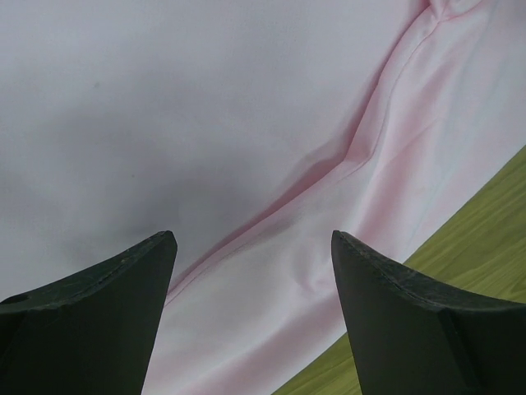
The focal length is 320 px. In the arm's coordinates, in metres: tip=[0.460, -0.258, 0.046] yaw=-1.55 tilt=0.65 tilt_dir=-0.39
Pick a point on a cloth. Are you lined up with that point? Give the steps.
Cloth: at (207, 121)
Going straight down, the gripper lands at: (241, 220)
Offset right in the image: about -0.016 m
Offset up in the image: about 0.051 m
Image right, in the arm's axes = (cos(yaw), sin(yaw)) = (cos(-1.55), sin(-1.55)) = (0.021, -1.000)
Image up, in the arm's axes = (-sin(yaw), cos(yaw)) = (1.000, 0.021)
Move = offset right * image right + offset up * image up = -0.016 * (0.021, -1.000) + 0.051 * (1.000, 0.021) = (0.051, 0.017) m
New position = tip + move = (0.460, -0.258) + (0.051, 0.017) = (0.511, -0.241) m
Distance to move = sqrt(0.051^2 + 0.017^2) = 0.054 m
Lined up (within 0.02 m)? 0.054 >= 0.02, so no
